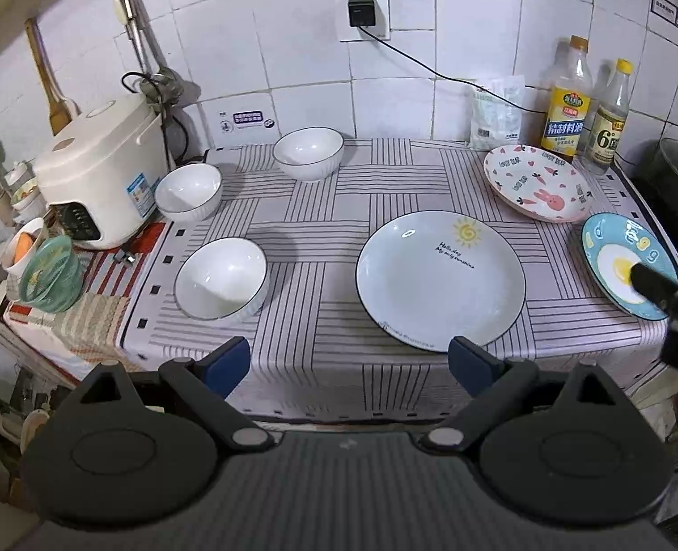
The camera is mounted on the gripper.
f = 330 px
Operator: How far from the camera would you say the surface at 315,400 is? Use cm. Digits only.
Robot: 44.0
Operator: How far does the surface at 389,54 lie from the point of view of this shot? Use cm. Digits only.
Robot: 47.3
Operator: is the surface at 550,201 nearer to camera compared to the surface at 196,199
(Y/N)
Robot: Y
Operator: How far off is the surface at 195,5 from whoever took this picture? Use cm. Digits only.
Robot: 39.2
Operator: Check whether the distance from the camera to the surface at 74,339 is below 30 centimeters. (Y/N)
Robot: N
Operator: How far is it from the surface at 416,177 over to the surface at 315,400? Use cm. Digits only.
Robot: 38.0
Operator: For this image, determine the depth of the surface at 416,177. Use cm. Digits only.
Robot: 52.8
